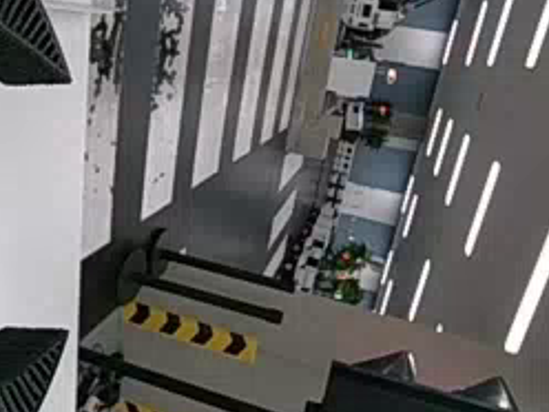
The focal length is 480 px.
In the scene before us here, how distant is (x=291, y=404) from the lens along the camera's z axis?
256.8 centimetres

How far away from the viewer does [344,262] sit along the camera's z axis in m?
11.028

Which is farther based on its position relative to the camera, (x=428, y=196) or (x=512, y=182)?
(x=428, y=196)

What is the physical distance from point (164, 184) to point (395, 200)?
12.519 metres

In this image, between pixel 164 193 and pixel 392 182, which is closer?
pixel 164 193

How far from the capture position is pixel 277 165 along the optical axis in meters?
6.404

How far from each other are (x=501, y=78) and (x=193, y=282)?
5.821 meters

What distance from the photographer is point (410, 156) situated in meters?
14.342

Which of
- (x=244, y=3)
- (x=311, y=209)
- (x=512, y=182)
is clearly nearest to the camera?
(x=244, y=3)

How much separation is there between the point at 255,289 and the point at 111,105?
5.479 feet

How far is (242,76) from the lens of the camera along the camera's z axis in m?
3.870

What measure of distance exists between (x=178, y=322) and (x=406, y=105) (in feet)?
41.611

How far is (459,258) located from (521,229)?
7.060 feet

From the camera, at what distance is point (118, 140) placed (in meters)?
2.201

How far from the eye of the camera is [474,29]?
10107mm

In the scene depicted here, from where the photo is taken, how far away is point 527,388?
2.663m

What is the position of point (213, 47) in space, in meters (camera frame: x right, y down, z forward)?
(-0.398, -1.028, 3.091)

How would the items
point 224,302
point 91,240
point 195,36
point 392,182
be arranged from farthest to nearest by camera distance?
point 392,182 > point 195,36 > point 224,302 > point 91,240

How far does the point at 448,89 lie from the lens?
11.660 meters

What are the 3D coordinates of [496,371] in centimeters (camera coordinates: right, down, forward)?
(124.7, 93.1, 278.5)

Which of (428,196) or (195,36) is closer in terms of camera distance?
(195,36)

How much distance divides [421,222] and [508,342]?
6326 mm

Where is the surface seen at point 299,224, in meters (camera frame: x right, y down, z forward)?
(0.551, 0.422, 10.857)
